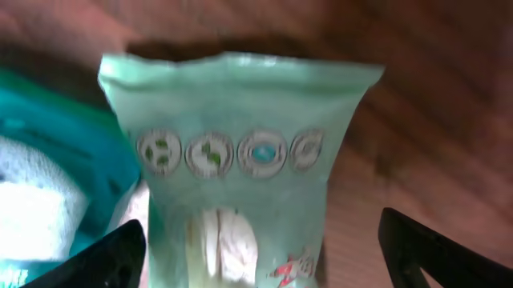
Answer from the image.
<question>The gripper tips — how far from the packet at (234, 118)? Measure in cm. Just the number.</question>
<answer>4.5</answer>
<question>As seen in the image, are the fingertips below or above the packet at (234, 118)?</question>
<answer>below</answer>
